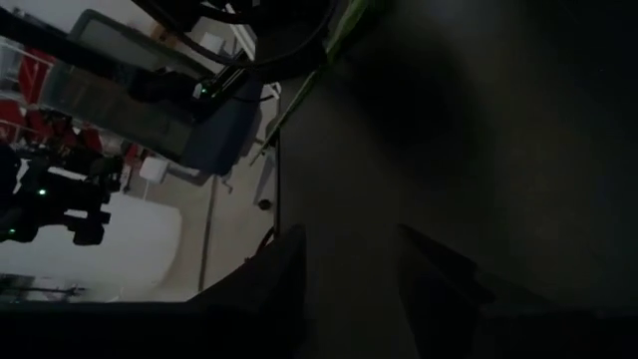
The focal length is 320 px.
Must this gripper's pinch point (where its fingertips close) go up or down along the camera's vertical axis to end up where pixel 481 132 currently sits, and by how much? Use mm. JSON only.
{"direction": "up", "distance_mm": 56}

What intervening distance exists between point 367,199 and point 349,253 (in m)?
0.05

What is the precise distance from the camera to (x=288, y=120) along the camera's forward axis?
443 mm

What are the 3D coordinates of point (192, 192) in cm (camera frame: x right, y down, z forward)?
(-100.0, 8.7, 252.8)

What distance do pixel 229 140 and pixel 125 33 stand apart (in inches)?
23.88

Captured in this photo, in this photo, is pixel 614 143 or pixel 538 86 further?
pixel 538 86

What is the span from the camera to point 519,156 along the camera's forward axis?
220mm

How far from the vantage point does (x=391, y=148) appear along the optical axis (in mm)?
302

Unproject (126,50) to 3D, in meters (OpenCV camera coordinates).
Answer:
(-0.811, -0.547, 1.337)

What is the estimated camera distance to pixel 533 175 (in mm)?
209

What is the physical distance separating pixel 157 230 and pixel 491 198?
2.38 metres

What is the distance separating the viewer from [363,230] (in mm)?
293

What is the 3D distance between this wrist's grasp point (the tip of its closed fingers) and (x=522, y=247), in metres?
0.15

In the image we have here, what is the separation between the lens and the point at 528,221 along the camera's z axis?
0.667ft

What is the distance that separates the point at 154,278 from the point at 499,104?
250.0 cm

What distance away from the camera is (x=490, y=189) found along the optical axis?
22.5cm

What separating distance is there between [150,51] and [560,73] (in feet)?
5.07

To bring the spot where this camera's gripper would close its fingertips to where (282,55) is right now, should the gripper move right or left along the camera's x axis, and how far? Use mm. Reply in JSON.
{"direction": "left", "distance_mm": 43}

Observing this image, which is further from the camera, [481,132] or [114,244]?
[114,244]

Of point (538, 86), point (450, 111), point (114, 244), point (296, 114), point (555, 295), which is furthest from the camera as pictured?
point (114, 244)

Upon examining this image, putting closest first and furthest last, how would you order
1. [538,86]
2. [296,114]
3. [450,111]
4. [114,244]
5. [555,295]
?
[555,295] < [538,86] < [450,111] < [296,114] < [114,244]

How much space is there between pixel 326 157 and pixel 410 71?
0.12 meters

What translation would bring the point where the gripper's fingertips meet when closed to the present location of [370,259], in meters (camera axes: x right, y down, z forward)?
(0.032, 0.048, 0.169)

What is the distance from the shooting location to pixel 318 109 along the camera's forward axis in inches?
15.84

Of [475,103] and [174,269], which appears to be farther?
[174,269]

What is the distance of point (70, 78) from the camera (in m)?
1.35

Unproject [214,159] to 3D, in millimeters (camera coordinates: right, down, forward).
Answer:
(-459, -98, 1401)
